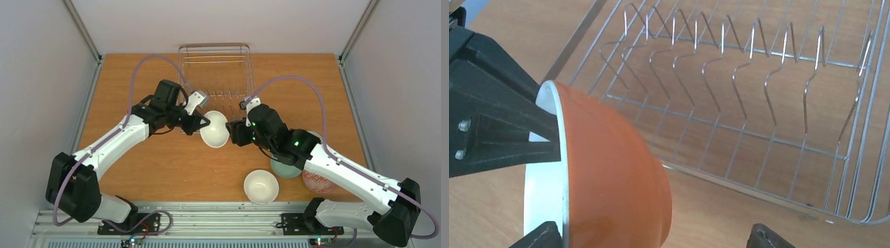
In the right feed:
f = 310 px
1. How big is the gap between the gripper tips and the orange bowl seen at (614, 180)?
0.9 inches
